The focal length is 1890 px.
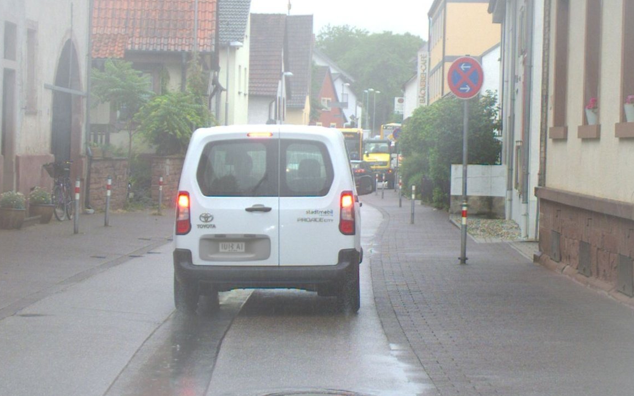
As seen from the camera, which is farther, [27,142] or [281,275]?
[27,142]

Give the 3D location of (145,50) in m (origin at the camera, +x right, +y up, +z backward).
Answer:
(-4.72, 4.02, -51.83)

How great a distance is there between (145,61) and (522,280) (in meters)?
23.9

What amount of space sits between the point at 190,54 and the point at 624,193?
31.7 metres

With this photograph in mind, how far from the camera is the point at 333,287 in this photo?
1733 cm

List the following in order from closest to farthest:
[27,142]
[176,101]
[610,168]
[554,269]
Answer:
1. [610,168]
2. [554,269]
3. [27,142]
4. [176,101]

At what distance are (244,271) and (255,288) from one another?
855mm

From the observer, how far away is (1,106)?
3090 cm

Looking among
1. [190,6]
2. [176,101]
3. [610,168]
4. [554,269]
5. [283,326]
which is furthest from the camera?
[190,6]

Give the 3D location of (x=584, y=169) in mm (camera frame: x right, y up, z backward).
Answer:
(3440, 357, -24368)

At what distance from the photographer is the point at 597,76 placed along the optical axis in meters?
23.6

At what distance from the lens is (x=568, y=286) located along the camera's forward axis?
22.0 metres

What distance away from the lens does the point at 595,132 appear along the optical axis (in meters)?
23.4

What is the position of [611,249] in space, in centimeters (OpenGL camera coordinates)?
(339, -59, -2187)

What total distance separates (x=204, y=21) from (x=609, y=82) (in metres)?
30.6

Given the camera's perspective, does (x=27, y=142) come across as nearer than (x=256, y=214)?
No

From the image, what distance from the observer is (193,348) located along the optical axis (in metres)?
17.3

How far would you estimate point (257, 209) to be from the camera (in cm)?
1726

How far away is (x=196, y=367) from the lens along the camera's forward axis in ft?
56.9

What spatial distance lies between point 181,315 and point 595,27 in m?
8.91

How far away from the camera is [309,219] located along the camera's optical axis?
56.6 ft

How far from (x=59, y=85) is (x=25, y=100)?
265cm

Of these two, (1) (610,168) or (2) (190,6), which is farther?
(2) (190,6)
